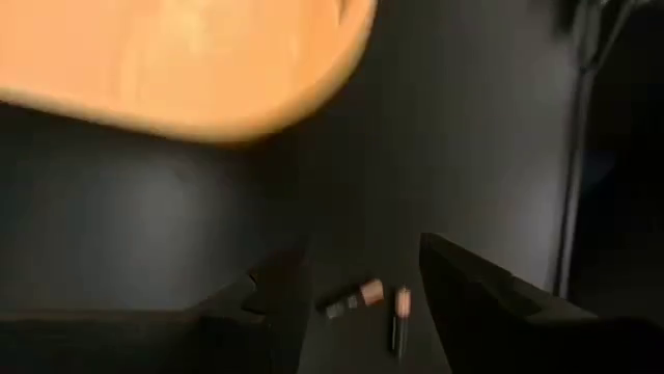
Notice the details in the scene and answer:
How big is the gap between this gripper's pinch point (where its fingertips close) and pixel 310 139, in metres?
0.11

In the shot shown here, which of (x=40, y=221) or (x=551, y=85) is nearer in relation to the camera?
(x=40, y=221)

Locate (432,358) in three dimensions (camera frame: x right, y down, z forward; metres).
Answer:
(0.065, 0.112, 0.223)

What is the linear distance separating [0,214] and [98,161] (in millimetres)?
52

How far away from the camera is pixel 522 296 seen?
0.210ft

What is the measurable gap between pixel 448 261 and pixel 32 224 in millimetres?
208

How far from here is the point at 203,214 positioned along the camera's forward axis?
194mm

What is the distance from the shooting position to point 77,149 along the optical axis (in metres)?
0.18

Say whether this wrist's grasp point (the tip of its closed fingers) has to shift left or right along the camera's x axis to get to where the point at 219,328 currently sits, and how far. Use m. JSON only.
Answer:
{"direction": "left", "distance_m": 0.025}

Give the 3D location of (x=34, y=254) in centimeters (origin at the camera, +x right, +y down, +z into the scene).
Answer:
(-15.8, 3.3, 17.4)

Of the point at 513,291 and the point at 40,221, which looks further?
the point at 40,221

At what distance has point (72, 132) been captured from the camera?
17.9 centimetres

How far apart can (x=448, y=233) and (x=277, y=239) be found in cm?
11.3

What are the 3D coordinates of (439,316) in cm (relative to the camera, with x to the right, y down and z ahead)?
(2.8, 3.3, 8.9)

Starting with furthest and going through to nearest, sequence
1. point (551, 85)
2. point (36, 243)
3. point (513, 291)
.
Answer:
1. point (551, 85)
2. point (36, 243)
3. point (513, 291)

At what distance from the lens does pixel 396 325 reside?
21.7cm

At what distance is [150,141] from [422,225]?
0.17m

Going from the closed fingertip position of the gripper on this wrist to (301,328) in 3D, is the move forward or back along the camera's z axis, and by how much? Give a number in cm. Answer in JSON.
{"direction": "back", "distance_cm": 2.1}

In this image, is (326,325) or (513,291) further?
(326,325)

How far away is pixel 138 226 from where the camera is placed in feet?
0.61

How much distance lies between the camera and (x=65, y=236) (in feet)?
0.58

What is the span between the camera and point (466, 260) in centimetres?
8.2

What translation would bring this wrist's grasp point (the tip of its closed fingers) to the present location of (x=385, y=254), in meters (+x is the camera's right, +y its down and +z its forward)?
(0.022, 0.021, 0.107)

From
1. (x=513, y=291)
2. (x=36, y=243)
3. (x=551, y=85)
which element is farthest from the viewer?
(x=551, y=85)

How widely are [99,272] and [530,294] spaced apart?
8.06 inches

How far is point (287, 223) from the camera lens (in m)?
0.20

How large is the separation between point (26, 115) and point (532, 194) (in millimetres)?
310
